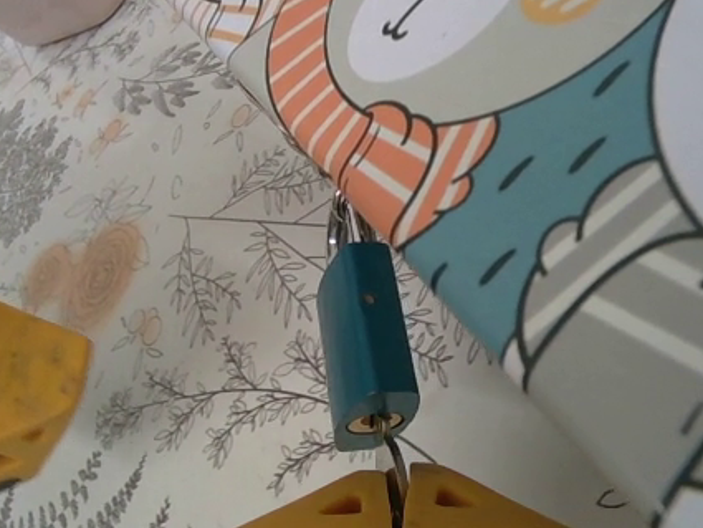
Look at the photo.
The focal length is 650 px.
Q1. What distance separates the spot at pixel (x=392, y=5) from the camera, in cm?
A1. Close to 6.9 cm.

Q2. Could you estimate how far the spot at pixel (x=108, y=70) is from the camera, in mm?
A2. The spot at pixel (x=108, y=70) sits about 321 mm away.

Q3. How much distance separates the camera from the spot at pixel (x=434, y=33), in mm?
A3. Approximately 63 mm.

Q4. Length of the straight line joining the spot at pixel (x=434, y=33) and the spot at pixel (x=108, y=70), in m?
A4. roughly 0.296 m

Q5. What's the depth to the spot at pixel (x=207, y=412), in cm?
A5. The spot at pixel (x=207, y=412) sits about 17.5 cm away.

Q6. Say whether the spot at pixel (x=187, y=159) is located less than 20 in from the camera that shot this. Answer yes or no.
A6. yes

